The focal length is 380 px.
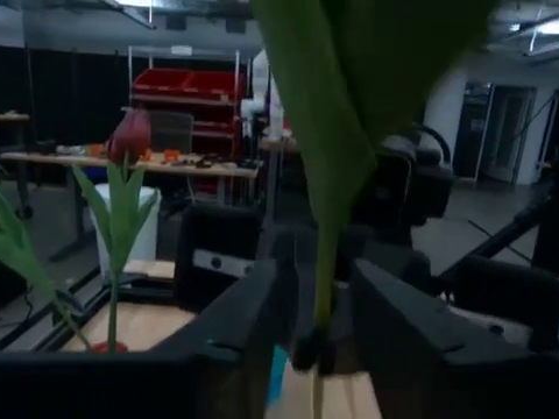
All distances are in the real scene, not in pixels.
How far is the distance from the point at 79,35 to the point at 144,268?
4687 mm

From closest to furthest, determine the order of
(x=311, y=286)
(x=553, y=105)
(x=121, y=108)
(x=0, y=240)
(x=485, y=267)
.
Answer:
(x=311, y=286) → (x=485, y=267) → (x=0, y=240) → (x=121, y=108) → (x=553, y=105)

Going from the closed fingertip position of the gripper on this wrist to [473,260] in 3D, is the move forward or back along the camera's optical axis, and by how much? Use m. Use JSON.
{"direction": "forward", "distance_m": 0.070}

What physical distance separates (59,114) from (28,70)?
0.600 metres

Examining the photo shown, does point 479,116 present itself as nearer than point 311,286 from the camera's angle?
No

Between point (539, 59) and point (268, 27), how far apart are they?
6.074m

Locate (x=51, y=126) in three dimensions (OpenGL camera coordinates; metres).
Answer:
(-2.348, 0.859, -3.898)

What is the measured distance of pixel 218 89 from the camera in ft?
11.669

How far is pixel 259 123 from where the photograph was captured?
8.339ft

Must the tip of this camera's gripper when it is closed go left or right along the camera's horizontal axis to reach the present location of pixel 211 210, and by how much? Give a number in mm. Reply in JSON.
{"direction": "left", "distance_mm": 50}

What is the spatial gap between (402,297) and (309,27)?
0.196 ft

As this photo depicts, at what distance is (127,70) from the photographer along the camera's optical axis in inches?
157.19

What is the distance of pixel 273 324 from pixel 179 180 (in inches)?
120.75

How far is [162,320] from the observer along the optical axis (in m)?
0.601

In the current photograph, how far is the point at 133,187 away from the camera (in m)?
0.363

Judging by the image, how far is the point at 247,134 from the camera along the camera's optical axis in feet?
8.540

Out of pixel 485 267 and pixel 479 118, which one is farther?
pixel 479 118

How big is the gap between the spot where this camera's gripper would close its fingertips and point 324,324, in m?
0.026

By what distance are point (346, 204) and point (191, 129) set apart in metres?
3.330

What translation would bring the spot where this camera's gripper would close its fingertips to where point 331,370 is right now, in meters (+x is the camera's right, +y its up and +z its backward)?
(0.008, -0.039, -0.028)

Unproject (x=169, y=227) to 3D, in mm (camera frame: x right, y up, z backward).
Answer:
(-987, -163, -3400)

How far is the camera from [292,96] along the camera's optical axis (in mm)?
89

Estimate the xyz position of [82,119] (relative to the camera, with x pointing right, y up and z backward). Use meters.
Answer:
(-2.041, 0.933, -3.912)

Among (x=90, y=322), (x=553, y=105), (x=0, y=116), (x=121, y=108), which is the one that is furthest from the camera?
(x=553, y=105)

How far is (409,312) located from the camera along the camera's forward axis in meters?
0.073

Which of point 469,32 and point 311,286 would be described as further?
point 311,286

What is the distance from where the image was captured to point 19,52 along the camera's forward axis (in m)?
4.012
